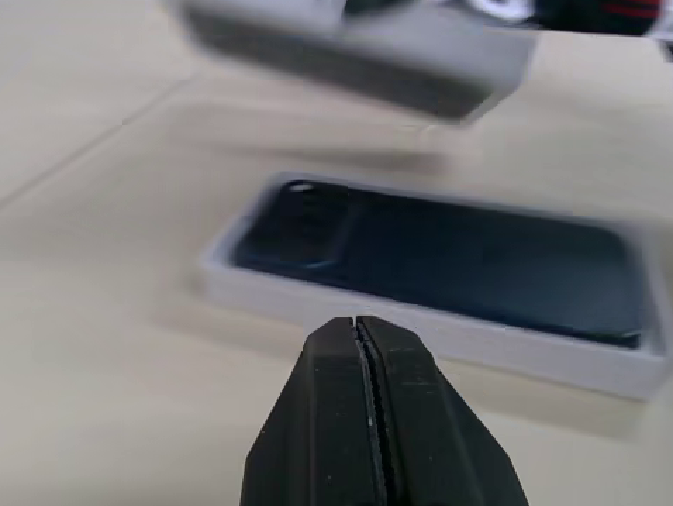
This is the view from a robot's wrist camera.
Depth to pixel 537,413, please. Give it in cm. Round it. 17
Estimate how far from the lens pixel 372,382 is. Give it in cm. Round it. 7
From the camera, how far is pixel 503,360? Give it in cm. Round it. 18
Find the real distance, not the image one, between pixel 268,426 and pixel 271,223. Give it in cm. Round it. 16
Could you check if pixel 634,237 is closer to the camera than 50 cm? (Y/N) Y.
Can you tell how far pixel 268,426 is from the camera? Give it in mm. 69
